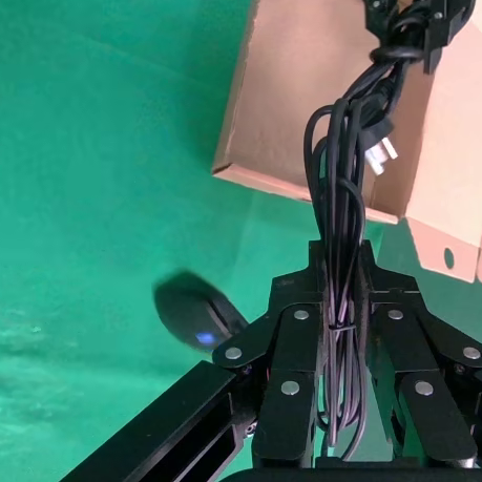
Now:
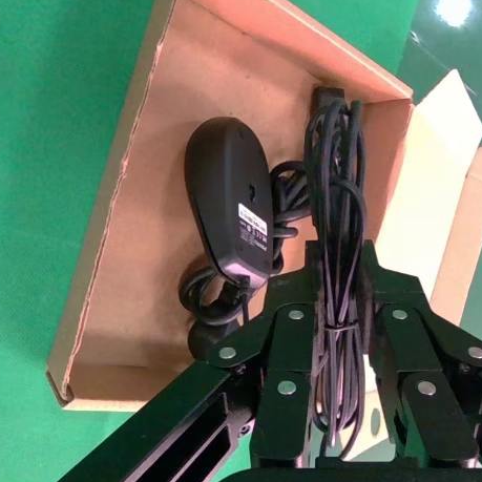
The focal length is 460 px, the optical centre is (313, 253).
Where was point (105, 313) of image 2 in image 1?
[245, 140]
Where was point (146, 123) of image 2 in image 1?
[265, 19]
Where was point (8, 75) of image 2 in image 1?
out of view
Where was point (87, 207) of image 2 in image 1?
[233, 71]
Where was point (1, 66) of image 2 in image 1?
out of view
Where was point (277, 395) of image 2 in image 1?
on the gripper
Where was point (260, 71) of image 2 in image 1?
out of view
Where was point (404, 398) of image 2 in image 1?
on the gripper
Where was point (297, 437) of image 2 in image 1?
on the gripper
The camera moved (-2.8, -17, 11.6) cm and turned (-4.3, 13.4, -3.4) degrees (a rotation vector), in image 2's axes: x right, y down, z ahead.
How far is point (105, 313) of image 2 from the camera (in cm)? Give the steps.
Match in image 1: (245, 140)
Lens distortion: small
Corrected for the turn = (245, 140) rotated by (4.3, -13.4, 3.4) degrees = (135, 86)
Disparity in y = 86 - 313 = -227 px
Pixels from centre = 86 - 253 = -167 px
Depth = (focal length * move down - pixels from centre * move ahead) / disparity = (460 * (-17) - (-167) * 11.6) / (-227) = (-7820 - (-1937.2)) / (-227) = -5882.8 / (-227) = 25.9 cm
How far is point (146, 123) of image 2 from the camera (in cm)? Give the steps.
Match in image 1: (265, 19)
Lens distortion: small
Corrected for the turn = (265, 19) rotated by (4.3, -13.4, 3.4) degrees = (163, -46)
Disparity in y = -46 - 123 = -169 px
Pixels from centre = -46 - 253 = -299 px
Depth = (focal length * move down - pixels from centre * move ahead) / disparity = (460 * (-17) - (-299) * 11.6) / (-169) = (-7820 - (-3468.4)) / (-169) = -4351.6 / (-169) = 25.7 cm
